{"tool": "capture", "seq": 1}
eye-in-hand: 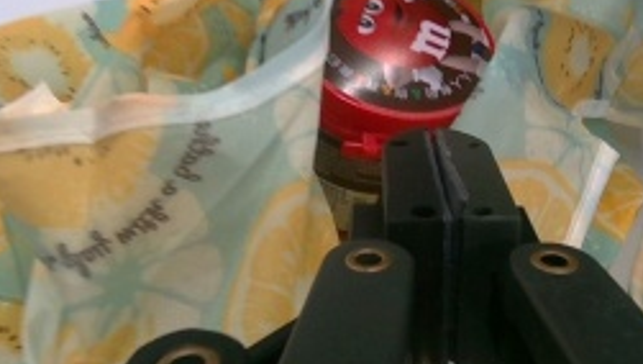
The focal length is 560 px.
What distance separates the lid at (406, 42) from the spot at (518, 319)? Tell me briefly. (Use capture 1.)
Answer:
Roughly 0.108 m.
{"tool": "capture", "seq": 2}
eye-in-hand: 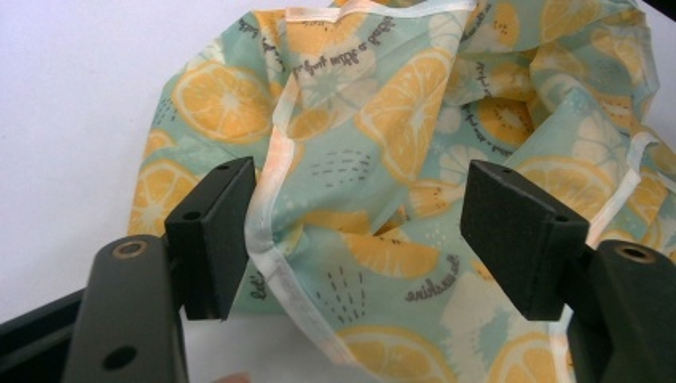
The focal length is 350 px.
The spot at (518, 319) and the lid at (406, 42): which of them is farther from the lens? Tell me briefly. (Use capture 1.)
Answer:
The lid at (406, 42) is deeper.
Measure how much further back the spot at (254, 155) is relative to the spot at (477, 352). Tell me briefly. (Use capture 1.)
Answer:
It's 0.046 m deeper.
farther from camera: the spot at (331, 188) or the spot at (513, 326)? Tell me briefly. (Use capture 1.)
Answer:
The spot at (331, 188) is deeper.
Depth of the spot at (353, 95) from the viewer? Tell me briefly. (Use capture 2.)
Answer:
It's roughly 0.130 m from the lens.
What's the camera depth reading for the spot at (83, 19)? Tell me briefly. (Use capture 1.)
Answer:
Somewhere near 0.220 m.
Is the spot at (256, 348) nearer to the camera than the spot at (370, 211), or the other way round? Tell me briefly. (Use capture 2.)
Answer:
The spot at (370, 211) is the nearer one.
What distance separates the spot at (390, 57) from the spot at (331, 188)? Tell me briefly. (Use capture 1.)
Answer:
It comes to 0.045 m.
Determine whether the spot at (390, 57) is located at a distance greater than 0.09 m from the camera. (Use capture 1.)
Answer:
Yep
